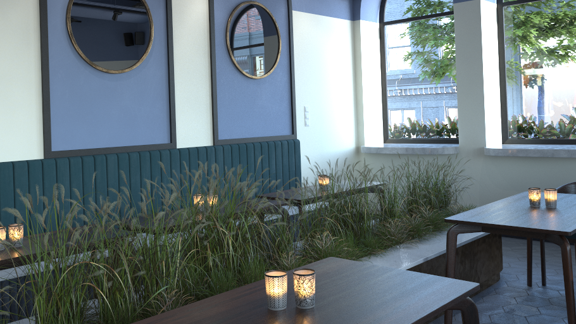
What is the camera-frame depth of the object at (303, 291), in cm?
194.4
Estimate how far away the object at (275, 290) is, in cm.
193.8
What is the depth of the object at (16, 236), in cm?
308.1
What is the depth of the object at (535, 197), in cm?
377.8
